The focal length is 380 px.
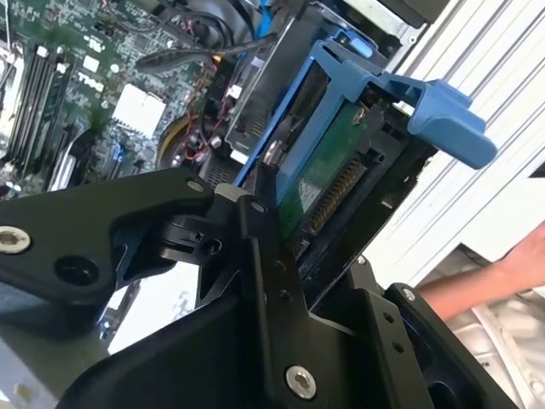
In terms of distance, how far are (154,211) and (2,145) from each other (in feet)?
1.461

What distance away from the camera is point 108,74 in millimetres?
397

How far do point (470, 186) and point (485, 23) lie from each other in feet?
0.606

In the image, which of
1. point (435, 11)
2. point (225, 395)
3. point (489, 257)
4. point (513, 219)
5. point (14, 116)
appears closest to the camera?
point (225, 395)

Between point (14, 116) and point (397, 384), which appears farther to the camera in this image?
point (14, 116)

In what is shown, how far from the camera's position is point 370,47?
25.1 centimetres

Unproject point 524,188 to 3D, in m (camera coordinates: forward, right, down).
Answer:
(0.569, 0.387, -0.025)

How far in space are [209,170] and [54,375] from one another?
316 millimetres

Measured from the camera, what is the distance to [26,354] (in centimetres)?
6.1

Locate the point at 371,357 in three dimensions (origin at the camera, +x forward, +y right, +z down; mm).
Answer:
(83, 22, 34)

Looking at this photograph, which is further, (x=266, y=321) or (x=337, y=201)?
(x=337, y=201)

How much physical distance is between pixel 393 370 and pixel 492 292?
707 millimetres

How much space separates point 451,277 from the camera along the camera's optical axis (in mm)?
687

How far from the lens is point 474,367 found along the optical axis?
9.6 cm

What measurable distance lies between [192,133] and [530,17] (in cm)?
35.5

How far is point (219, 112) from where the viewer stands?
1.180 feet

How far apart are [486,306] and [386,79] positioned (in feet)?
2.365

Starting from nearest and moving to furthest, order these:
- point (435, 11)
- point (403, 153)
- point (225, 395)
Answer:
point (225, 395) < point (403, 153) < point (435, 11)

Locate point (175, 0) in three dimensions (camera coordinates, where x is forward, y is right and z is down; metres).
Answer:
(0.362, -0.092, -0.194)

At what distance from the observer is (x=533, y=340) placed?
0.655m

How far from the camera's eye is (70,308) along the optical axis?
0.207ft

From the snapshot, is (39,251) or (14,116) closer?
(39,251)

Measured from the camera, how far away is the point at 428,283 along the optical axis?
0.701 metres
